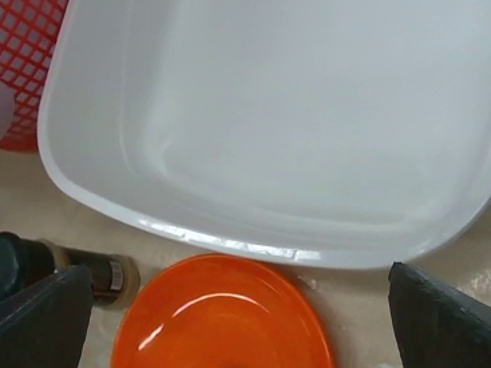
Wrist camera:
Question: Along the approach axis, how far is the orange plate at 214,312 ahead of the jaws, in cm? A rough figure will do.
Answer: roughly 8cm

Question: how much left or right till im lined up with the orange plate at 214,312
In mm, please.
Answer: left 16mm

